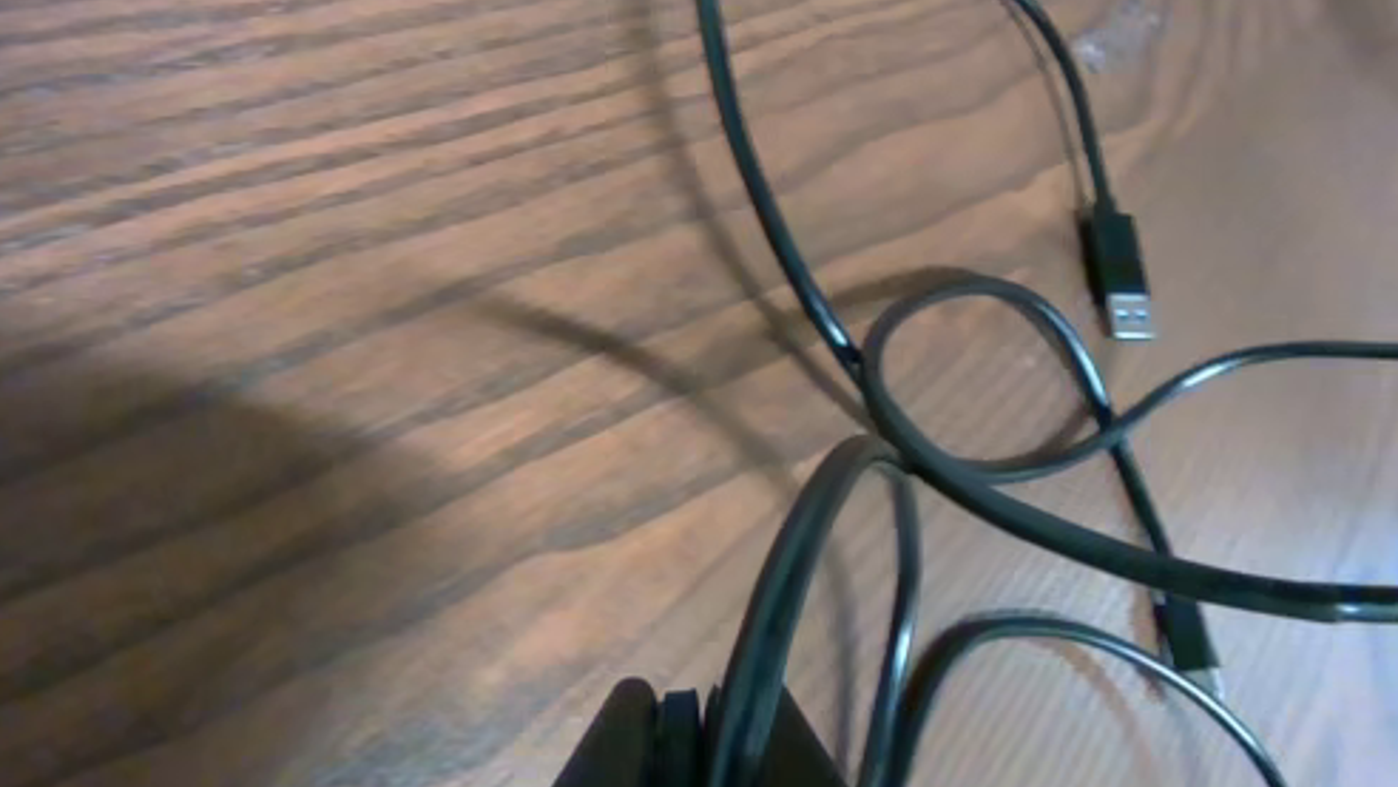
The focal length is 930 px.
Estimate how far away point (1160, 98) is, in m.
0.349
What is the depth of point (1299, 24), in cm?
49.8
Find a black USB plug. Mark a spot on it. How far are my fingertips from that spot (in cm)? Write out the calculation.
Where the fingertips would meet: at (694, 731), depth ~ 9.5 cm
Black USB plug: at (1109, 231), depth ~ 27.4 cm
Ahead = object depth - fingertip depth = 27.4 - 9.5 = 17.9 cm
Right of the fingertips ~ 12.2 cm
Down from the fingertips ~ -8.5 cm
Total distance = sqrt(ahead**2 + right**2 + down**2) = sqrt(17.9**2 + 12.2**2 + (-8.5)**2) = 23.3 cm
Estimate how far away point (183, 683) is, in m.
0.111
